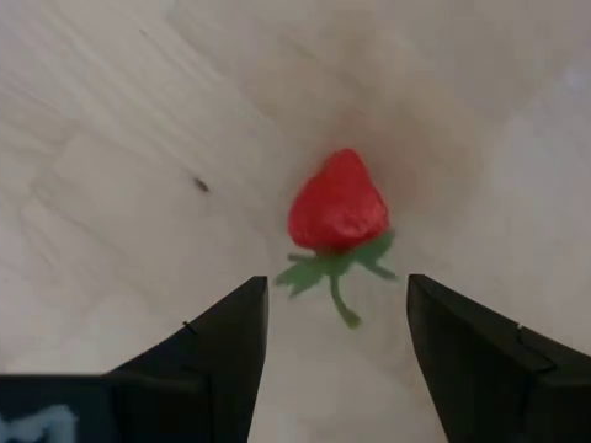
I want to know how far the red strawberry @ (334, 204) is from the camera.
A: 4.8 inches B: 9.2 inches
A

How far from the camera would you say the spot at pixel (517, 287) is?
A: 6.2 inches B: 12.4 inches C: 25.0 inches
A

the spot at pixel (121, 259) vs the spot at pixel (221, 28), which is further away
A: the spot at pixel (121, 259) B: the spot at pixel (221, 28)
A

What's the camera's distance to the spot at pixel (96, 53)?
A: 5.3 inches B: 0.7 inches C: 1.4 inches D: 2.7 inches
A

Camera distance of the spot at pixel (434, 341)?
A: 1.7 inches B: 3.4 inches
B

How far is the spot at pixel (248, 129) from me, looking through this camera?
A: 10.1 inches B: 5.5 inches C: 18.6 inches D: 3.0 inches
B

